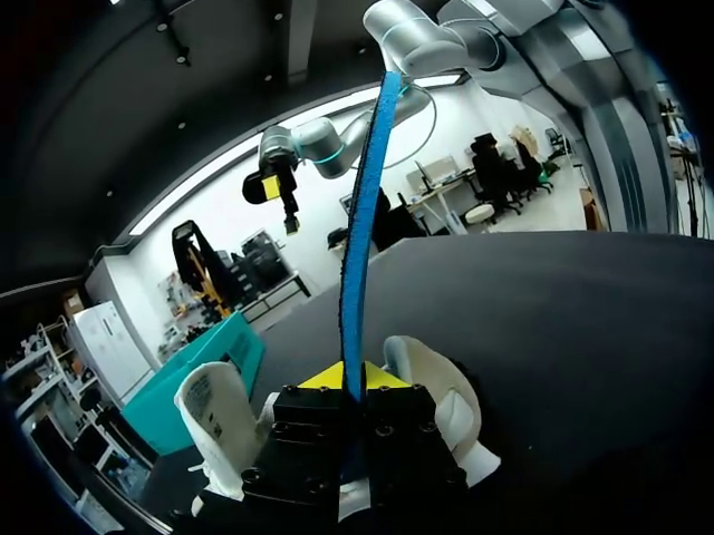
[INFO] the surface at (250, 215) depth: 2.86 meters
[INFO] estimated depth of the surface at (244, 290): 2.56 meters
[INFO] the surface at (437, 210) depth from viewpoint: 3.21 meters
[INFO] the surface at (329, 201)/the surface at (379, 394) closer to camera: the surface at (379, 394)
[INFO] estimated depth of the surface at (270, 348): 0.62 meters
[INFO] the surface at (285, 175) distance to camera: 0.45 meters
